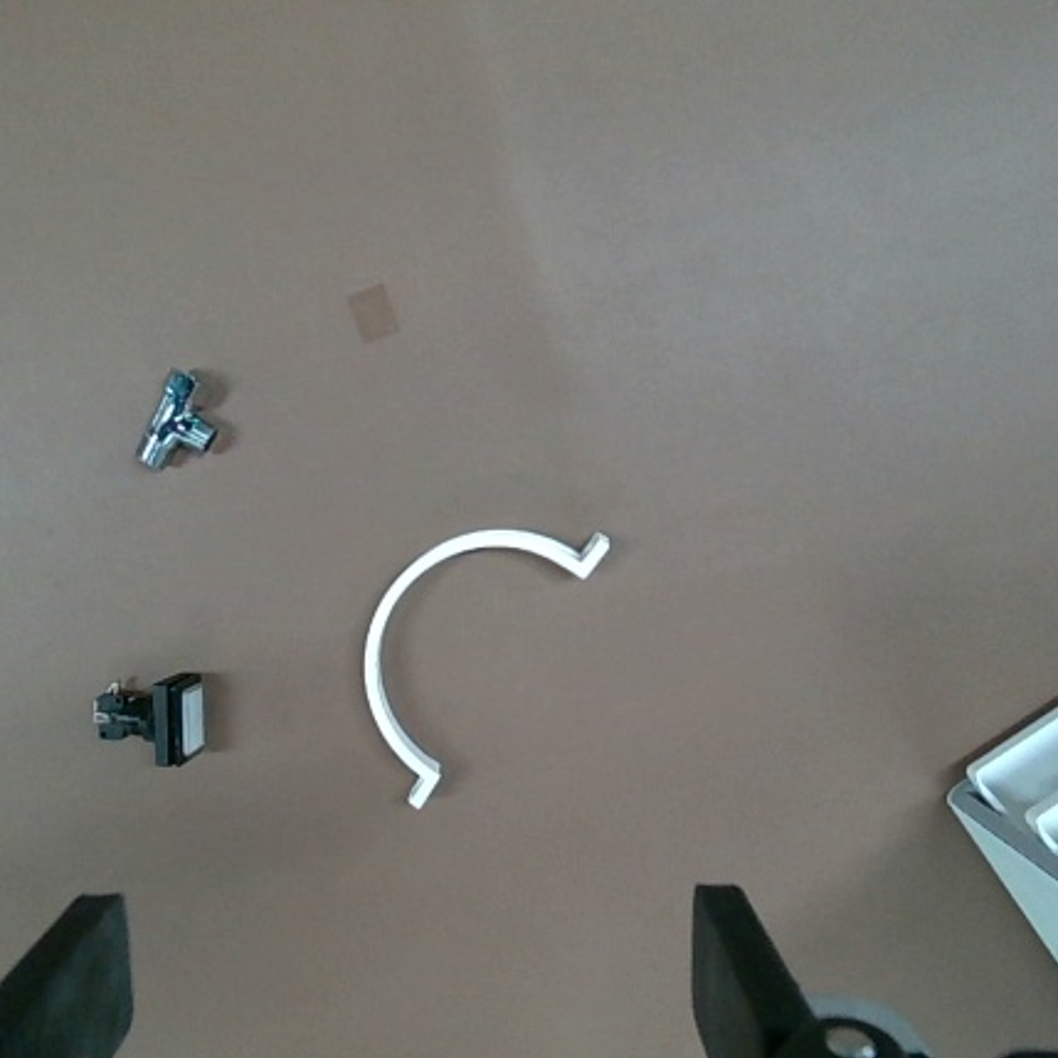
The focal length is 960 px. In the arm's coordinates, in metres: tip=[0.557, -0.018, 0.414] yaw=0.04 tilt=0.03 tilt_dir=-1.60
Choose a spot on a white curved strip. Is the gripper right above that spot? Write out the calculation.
White curved strip: at (487, 538)
Spot straight below the gripper: (461, 572)
Offset right in the image ≈ 0.016 m
Offset up in the image ≈ 0.021 m
Image right, in the arm's axes = (cos(yaw), sin(yaw)) = (cos(0.04), sin(0.04)) = (0.999, 0.040)
Image up, in the arm's axes = (-sin(yaw), cos(yaw)) = (-0.040, 0.999)
Move = offset right × image right + offset up × image up = 0.016 × (0.999, 0.040) + 0.021 × (-0.040, 0.999) = (0.015, 0.022) m
New position = tip + move = (0.557, -0.018) + (0.015, 0.022) = (0.572, 0.004) m
Distance to move = √(0.015² + 0.022²) = 0.027 m
Lined up (within 0.02 m)? 0.027 ≥ 0.02, so no
